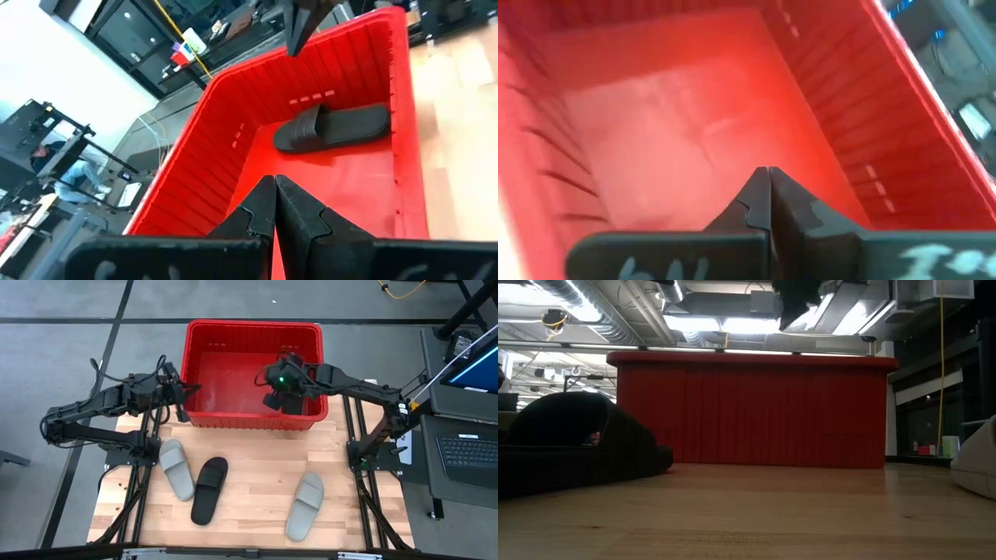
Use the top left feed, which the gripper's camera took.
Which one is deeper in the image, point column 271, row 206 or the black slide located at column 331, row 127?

The black slide located at column 331, row 127.

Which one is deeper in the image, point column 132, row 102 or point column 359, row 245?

Point column 132, row 102.

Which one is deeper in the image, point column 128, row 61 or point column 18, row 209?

Point column 128, row 61.

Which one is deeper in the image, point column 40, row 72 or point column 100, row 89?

Point column 100, row 89.

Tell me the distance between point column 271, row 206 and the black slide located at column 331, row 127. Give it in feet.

1.8 ft.

